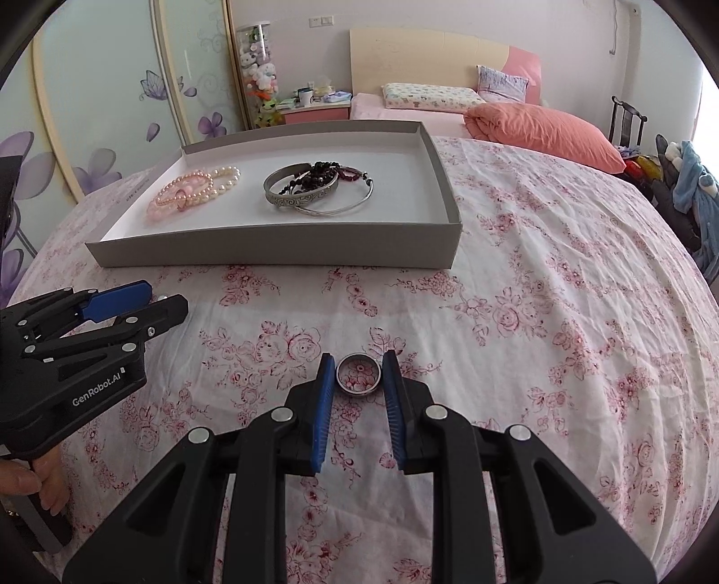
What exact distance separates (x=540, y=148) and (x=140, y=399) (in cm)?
122.1

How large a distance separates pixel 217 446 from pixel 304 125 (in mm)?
325

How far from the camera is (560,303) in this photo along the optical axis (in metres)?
0.140

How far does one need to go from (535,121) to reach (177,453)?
4.087ft

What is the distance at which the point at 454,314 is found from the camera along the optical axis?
14.5 cm

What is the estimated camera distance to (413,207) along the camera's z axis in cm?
20.5

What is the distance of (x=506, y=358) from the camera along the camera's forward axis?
125 millimetres

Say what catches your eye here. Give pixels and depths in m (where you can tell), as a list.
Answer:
- floral cloth [539,314]: 0.140 m
- orange pillow [539,130]: 0.760 m
- tray [269,254]: 0.163 m
- silver ring [359,373]

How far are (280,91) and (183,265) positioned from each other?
7.134 ft

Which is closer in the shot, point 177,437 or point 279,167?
point 177,437

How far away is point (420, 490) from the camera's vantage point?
0.090m

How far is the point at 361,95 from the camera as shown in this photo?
1.591 m

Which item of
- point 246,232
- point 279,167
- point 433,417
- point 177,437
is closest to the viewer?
point 433,417

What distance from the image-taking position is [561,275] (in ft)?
0.517

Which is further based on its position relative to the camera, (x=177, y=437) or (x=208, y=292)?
(x=208, y=292)

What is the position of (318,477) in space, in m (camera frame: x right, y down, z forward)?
(-0.017, 0.077, 0.096)

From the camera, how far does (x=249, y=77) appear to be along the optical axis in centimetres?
141.7

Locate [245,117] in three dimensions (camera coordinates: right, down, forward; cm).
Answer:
(-91.0, -139.9, 176.4)
